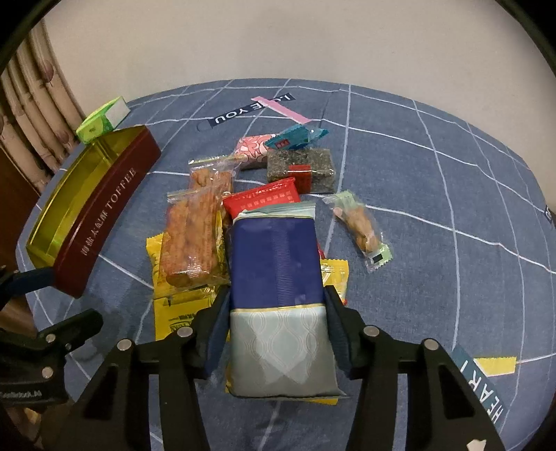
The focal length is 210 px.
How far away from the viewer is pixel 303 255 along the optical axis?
0.394ft

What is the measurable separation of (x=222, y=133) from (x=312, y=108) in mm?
134

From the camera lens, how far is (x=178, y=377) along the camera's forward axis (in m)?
0.051

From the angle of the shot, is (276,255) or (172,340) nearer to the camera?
(172,340)

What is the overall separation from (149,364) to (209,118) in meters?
0.331

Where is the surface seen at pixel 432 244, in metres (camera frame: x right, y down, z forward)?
(0.138, 0.008, 0.153)

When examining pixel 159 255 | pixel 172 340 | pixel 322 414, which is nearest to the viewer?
pixel 172 340

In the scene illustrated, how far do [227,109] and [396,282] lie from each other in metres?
0.330

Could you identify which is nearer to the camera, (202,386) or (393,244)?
(202,386)

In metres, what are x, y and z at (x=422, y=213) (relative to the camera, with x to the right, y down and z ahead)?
(0.138, -0.021, 0.169)

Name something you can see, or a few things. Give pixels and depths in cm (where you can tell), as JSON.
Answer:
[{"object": "red pack", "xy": [264, 200]}, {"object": "dark seaweed block", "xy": [302, 167], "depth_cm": 17.3}, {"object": "pink pack", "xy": [254, 149], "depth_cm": 19.6}, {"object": "small wrapped biscuit", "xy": [361, 226], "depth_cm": 15.3}]

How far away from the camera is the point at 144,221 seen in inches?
7.80

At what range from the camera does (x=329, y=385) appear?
83 mm

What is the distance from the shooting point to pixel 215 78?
15.08 inches

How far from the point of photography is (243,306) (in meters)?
0.105

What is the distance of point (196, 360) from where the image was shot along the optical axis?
0.064 metres

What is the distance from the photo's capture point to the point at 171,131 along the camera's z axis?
287 millimetres

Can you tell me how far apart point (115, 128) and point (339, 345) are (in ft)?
1.940
